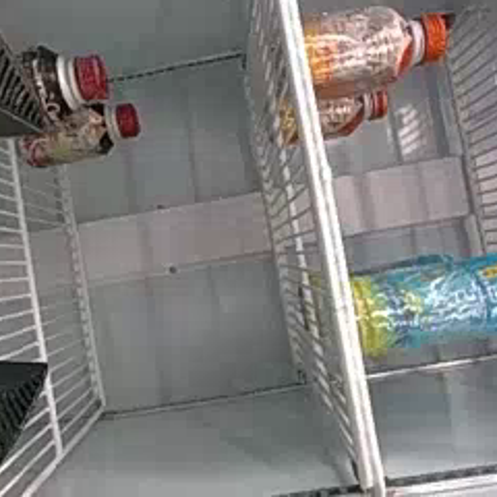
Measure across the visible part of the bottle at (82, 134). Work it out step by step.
True size ~ 13.1 cm
Edges: (24, 154), (138, 116)
Size in pixels = sqrt((138 - 24)**2 + (154 - 116)**2) = 120 px
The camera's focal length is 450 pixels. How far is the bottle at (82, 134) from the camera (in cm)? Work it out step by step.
Distance from the camera = focal length * true size / size in pixels = 450 * 13.1 / 120 = 49.1 cm
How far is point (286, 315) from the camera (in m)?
0.627
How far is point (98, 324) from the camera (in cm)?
64.9
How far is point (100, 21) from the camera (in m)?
0.488
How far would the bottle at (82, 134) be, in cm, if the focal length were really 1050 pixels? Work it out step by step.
Distance from the camera = focal length * true size / size in pixels = 1050 * 13.1 / 120 = 114.6 cm
